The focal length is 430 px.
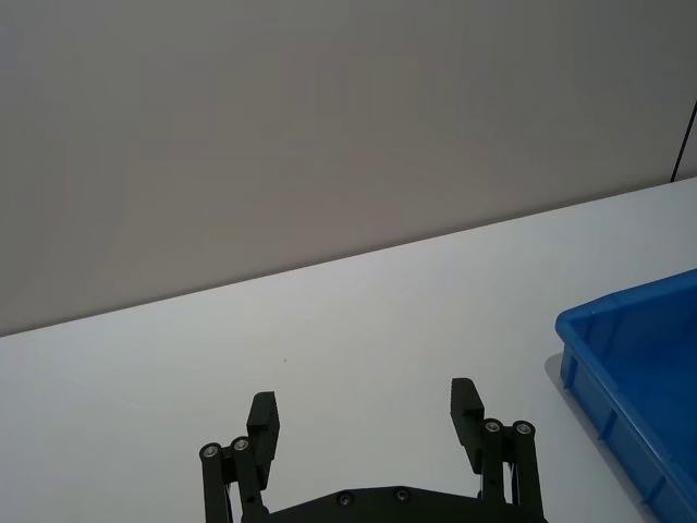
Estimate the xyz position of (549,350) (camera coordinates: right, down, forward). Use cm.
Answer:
(18.2, 8.7, 39.1)

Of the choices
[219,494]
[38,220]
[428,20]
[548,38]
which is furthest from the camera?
[38,220]

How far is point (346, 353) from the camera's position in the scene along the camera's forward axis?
0.429 m

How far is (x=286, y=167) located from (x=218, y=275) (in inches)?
6.69

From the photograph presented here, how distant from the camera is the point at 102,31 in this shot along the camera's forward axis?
0.353 metres

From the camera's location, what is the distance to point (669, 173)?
0.532m

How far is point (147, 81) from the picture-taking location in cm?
38.2

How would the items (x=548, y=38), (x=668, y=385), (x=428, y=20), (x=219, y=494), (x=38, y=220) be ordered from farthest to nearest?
(x=38, y=220), (x=548, y=38), (x=428, y=20), (x=668, y=385), (x=219, y=494)

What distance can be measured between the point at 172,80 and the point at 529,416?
0.425 m

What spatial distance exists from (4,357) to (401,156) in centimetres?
51.9

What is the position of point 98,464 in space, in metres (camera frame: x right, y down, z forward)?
(-0.229, 0.190, 0.386)

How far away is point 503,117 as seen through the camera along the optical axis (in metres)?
0.454

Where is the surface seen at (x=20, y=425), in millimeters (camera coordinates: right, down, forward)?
(-335, 172, 432)

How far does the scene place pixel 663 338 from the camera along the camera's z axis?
36.4 cm

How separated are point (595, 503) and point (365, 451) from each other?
0.554 ft

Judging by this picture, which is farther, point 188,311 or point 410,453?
point 188,311

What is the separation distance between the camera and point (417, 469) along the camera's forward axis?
0.336 metres

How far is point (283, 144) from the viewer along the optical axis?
1.439ft

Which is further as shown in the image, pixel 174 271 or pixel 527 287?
pixel 174 271

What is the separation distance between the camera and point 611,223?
19.59 inches

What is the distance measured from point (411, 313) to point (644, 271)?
0.242m

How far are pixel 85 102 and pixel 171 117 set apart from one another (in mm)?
73

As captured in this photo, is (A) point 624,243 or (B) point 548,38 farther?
(A) point 624,243
